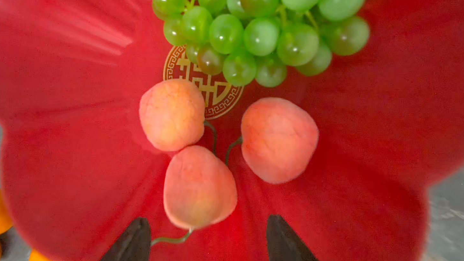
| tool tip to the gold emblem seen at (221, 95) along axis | 76 mm |
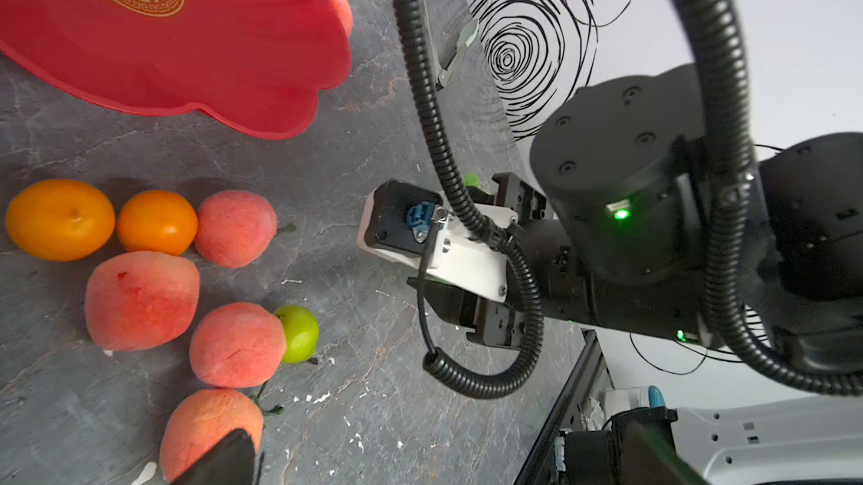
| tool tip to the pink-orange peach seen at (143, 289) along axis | 73 mm |
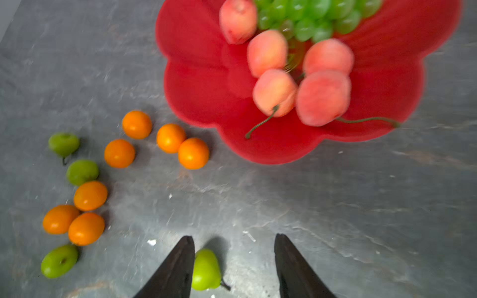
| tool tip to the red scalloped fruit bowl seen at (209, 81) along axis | 141 mm |
